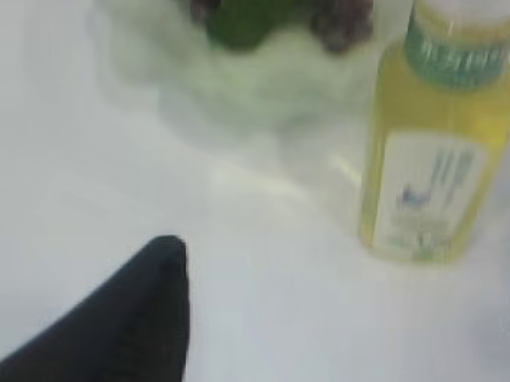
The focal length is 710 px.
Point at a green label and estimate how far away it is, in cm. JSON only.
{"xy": [448, 62], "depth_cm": 26.4}
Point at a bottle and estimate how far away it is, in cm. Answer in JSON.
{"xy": [445, 98], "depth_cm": 27.6}
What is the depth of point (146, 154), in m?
0.420
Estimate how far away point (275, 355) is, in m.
0.348
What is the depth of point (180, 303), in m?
0.113
